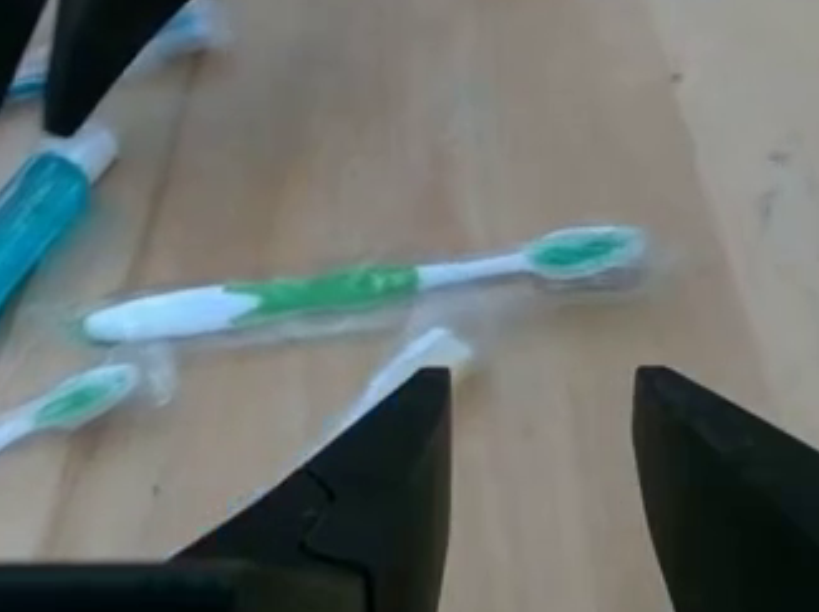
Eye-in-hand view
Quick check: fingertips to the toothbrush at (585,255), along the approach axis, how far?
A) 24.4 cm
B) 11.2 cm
B) 11.2 cm
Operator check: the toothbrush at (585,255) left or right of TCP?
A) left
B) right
B) right
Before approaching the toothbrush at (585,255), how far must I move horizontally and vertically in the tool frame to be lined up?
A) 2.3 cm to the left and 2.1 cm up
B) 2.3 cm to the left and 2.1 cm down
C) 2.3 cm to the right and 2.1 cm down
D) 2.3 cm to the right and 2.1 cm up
C) 2.3 cm to the right and 2.1 cm down
